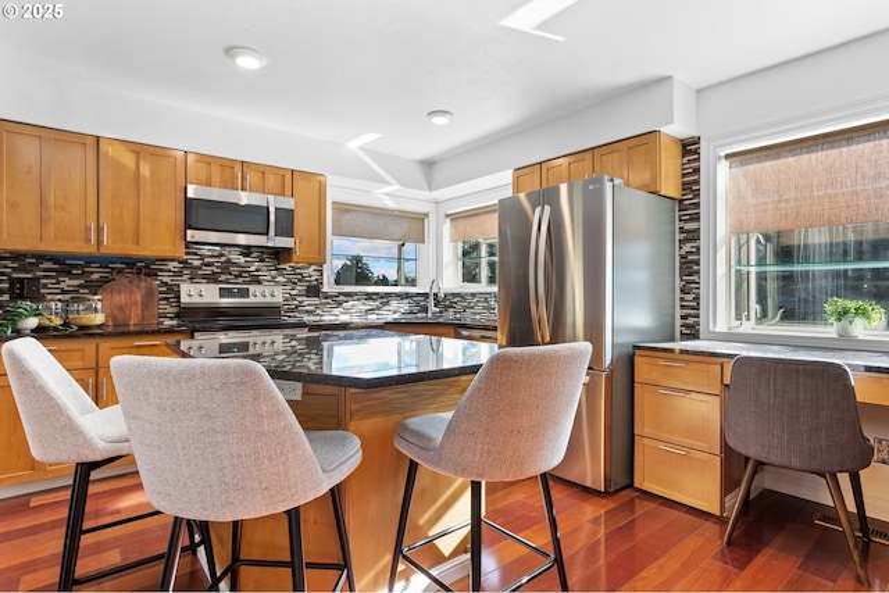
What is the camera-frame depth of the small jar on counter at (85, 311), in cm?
321.7
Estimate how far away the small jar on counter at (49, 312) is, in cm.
312.7
